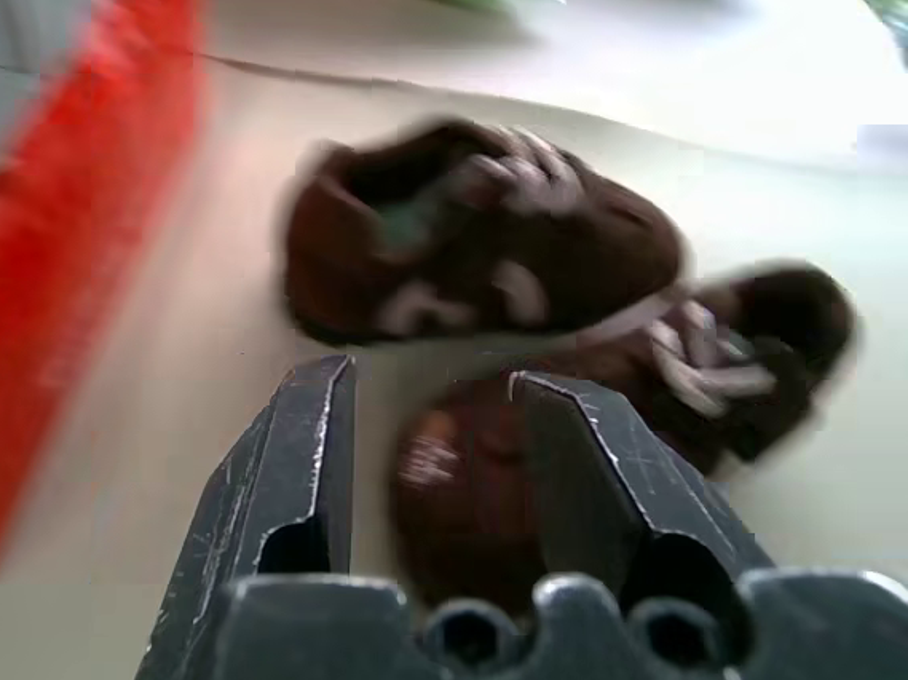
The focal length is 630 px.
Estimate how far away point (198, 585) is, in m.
0.061
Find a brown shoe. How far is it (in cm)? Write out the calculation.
Pixel: (466, 227)
Edges: (475, 125), (486, 331)
Size in pixels = √((486 − 475)² + (331 − 125)²) = 206 px
Actual size ≈ 6.6 cm
Distance = focal length × actual size / size in pixels = 630 × 6.6 / 206 = 20.2 cm
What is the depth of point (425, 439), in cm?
19.3
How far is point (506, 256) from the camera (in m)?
0.197
